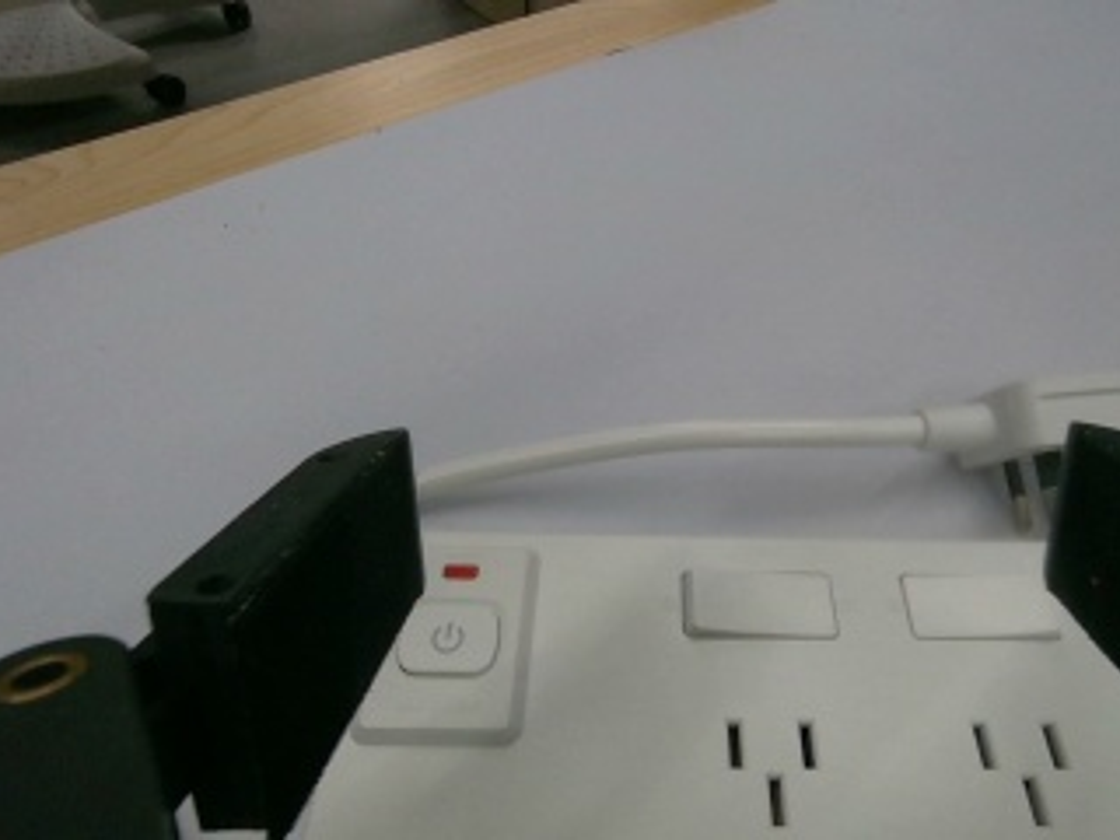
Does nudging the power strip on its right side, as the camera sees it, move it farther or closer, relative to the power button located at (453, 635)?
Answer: Closer
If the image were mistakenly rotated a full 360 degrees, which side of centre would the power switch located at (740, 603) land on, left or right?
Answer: Right
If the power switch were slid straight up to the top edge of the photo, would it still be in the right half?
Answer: Yes
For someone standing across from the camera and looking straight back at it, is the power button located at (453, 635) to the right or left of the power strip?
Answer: Right
